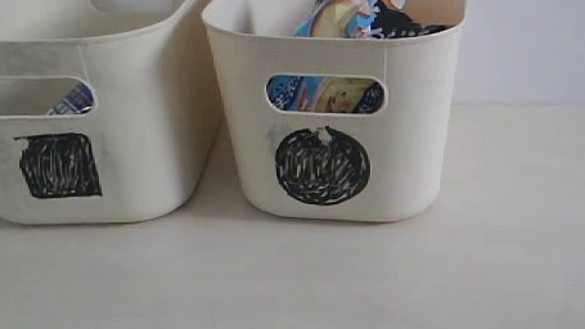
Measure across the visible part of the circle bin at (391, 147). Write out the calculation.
True size ≈ 15.7 cm
Edges: (223, 93), (451, 93)
Apparent size = 451 − 223 = 228 px
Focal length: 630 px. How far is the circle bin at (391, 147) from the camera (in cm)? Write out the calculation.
Depth = focal length × true size / apparent size = 630 × 15.7 / 228 = 43.4 cm
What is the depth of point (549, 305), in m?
0.399
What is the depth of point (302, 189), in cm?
46.2
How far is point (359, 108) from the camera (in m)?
0.429
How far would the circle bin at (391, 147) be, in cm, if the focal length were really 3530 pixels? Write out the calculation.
Depth = focal length × true size / apparent size = 3530 × 15.7 / 228 = 243.1 cm
